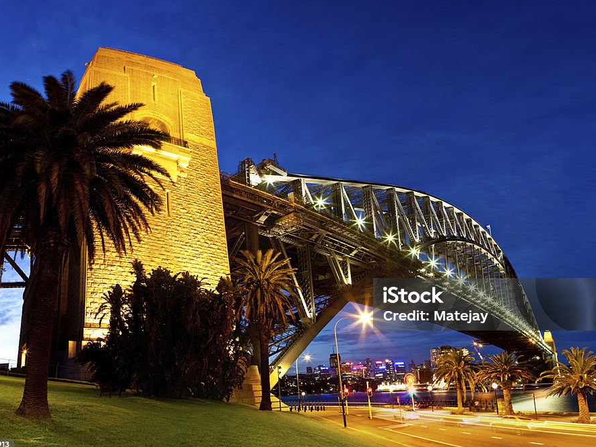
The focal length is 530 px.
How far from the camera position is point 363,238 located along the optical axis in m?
59.5

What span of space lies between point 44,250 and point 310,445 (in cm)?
1123

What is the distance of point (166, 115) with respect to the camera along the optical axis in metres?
37.0

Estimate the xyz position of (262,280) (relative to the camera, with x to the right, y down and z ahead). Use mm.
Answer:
(-2234, 3574, 33233)

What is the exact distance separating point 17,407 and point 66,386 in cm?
948

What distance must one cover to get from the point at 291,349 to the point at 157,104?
28096 millimetres

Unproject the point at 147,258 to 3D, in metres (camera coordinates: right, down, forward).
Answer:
(-9.03, 2.08, 31.84)

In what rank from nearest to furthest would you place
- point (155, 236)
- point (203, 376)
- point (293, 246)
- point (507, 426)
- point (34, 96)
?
point (34, 96) < point (203, 376) < point (155, 236) < point (507, 426) < point (293, 246)

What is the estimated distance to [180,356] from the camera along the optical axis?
26469 mm

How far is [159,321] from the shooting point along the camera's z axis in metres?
26.7

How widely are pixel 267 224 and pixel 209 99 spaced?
53.9 ft

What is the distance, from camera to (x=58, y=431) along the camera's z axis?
14633 mm

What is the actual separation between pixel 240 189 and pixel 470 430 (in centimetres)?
2612

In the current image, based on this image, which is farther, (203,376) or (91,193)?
(203,376)

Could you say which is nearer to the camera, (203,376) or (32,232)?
(32,232)

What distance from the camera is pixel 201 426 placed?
18.5 meters

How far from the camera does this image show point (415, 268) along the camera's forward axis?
7155 centimetres

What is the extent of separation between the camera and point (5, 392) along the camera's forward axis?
20.4 m

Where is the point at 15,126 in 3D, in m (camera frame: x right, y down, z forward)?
(-8.90, -3.04, 16.81)

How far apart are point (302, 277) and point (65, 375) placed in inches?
1306

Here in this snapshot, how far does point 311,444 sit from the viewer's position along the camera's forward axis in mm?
18929

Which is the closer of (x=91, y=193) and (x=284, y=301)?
(x=91, y=193)

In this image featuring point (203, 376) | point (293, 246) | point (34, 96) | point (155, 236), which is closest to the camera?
point (34, 96)
